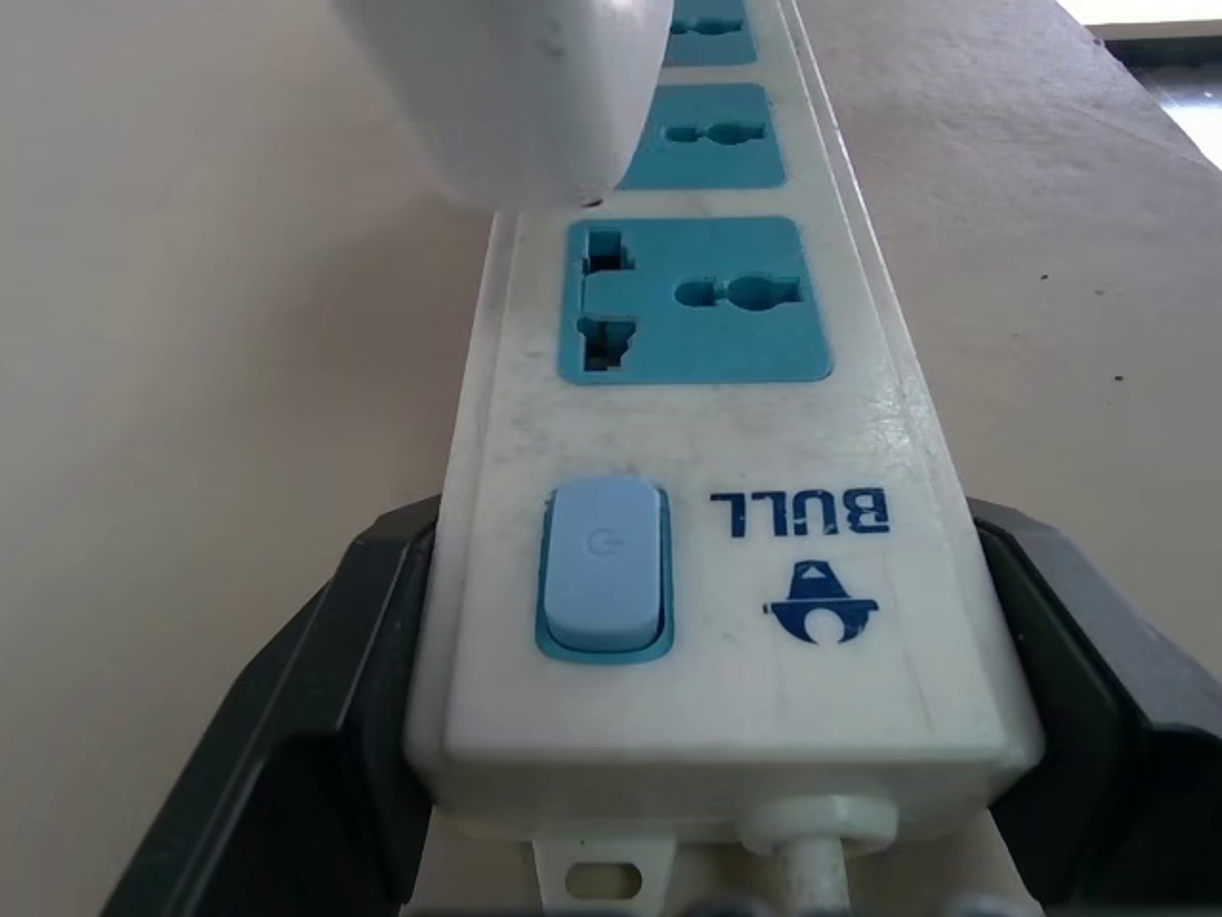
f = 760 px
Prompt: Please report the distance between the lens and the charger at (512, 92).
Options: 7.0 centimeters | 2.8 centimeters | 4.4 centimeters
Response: 7.0 centimeters

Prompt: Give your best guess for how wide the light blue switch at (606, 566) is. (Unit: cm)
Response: 1.1 centimeters.

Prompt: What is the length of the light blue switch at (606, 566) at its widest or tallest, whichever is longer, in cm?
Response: 1.8 centimeters.

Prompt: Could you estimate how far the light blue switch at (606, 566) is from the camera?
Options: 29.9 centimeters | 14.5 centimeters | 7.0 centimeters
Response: 7.0 centimeters

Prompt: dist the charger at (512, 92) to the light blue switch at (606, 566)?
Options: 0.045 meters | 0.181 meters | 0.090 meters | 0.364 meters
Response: 0.045 meters

